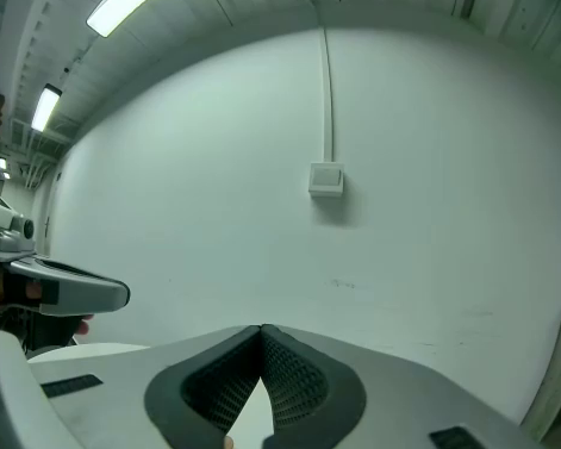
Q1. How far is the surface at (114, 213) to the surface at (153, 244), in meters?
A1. Around 0.458 m, point to point.

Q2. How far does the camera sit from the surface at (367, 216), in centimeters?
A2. Somewhere near 44.3 cm.

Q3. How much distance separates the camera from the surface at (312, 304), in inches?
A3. About 17.2 in.

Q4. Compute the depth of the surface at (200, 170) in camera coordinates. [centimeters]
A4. 61.7 cm.

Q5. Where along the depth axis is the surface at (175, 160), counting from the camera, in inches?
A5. 26.6 in from the camera.

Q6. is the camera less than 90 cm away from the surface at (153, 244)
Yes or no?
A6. yes

